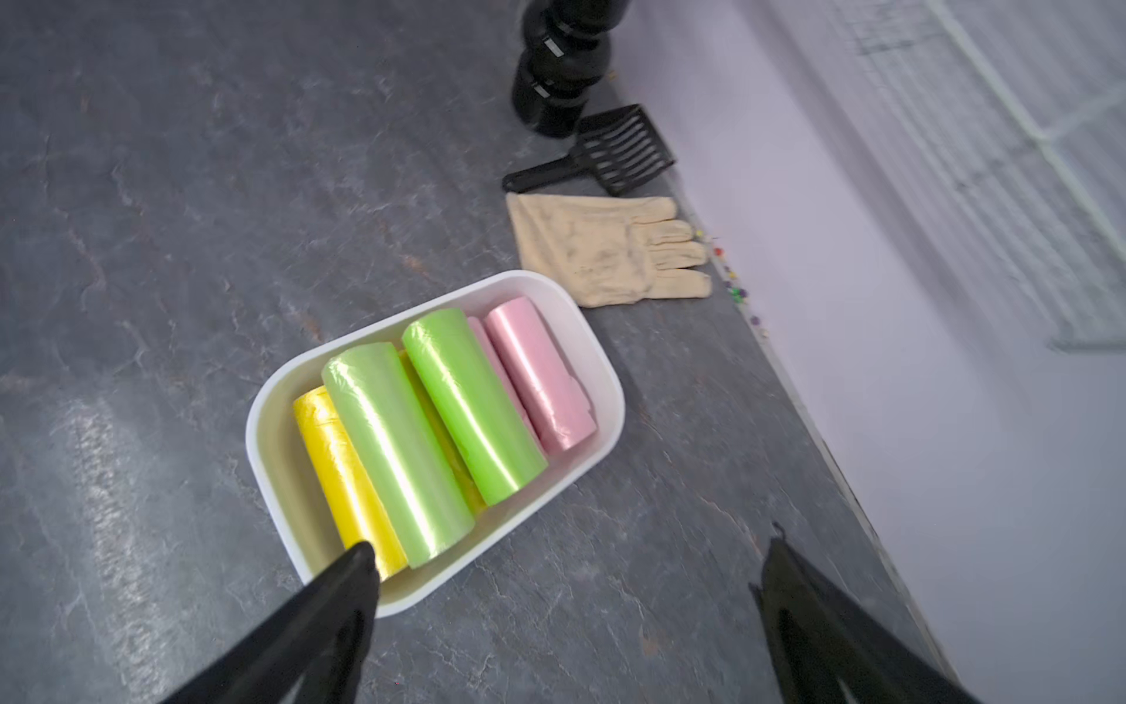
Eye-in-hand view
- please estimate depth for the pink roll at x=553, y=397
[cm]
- Approximately 33.3 cm.
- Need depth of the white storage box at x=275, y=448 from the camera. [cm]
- Approximately 24.6 cm.
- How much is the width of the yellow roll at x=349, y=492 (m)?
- Approximately 0.030 m.
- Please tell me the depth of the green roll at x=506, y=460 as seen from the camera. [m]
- Approximately 0.262 m.
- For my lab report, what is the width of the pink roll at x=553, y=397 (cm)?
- Approximately 4.6 cm.
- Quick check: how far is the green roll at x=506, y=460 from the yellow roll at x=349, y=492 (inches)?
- Approximately 3.9 in.
